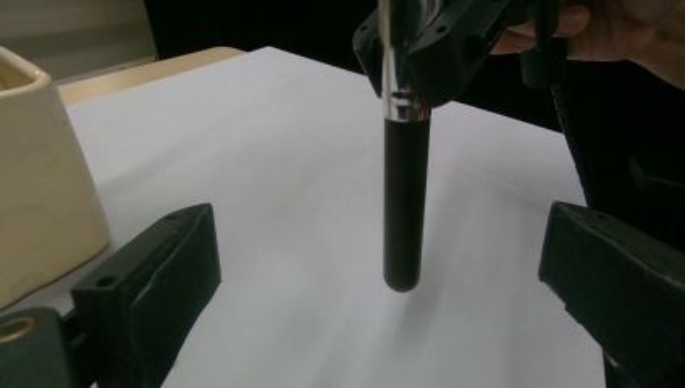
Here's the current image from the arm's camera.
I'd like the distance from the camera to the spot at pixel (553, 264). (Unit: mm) 83
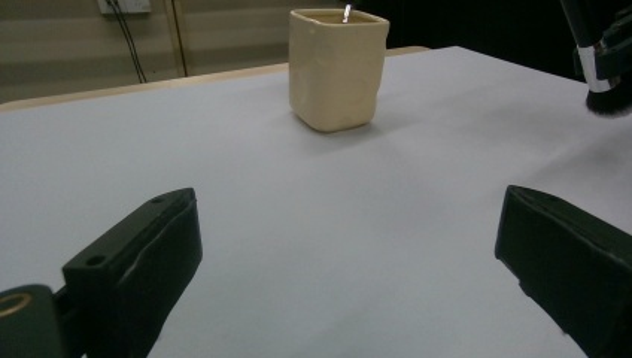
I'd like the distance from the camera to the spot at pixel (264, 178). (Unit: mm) 276
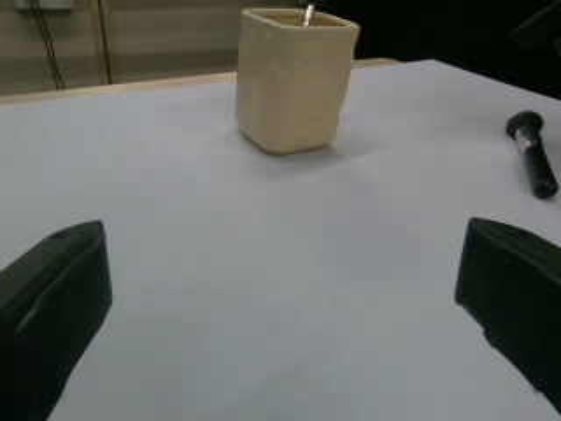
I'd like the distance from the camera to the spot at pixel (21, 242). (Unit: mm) 215
